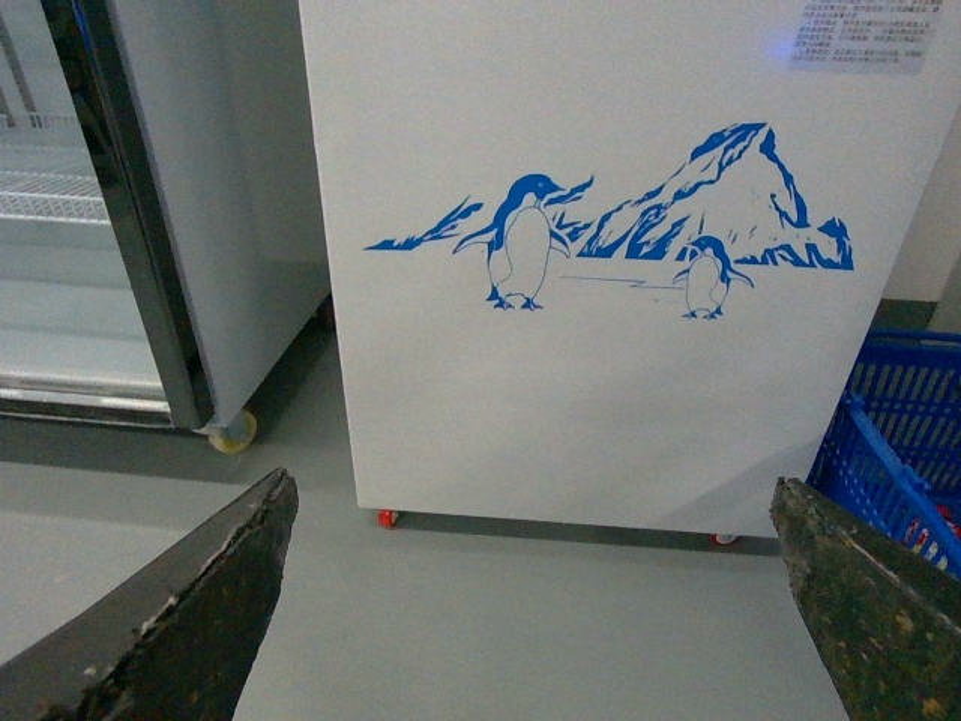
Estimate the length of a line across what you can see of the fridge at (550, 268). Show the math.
Physical span ≈ 50.3 cm
Endpoints: (331, 268), (891, 268)
Apparent span = 891 − 331 = 560 px
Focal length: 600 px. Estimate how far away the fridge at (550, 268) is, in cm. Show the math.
Distance from the camera = focal length × physical span / apparent span = 600 × 50.3 / 560 = 53.9 cm
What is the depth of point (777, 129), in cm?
47.4
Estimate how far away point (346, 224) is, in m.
0.546
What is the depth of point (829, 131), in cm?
47.1
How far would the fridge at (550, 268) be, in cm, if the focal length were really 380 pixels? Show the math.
Distance from the camera = focal length × physical span / apparent span = 380 × 50.3 / 560 = 34.1 cm
